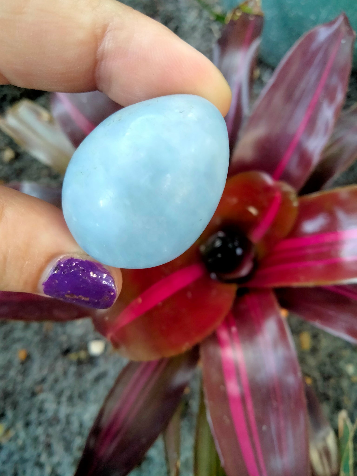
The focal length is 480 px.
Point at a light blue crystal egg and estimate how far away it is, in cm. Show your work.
Location: (146, 181)
Edges: (86, 251), (211, 104)
Size in pixels = √((211 − 86)² + (251 − 104)²) = 193 px
Physical size ≈ 3.9 cm
Depth = focal length × physical size / size in pixels = 480 × 3.9 / 193 = 9.7 cm
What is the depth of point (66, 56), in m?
0.125
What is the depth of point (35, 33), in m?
0.120
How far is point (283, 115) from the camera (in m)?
0.136
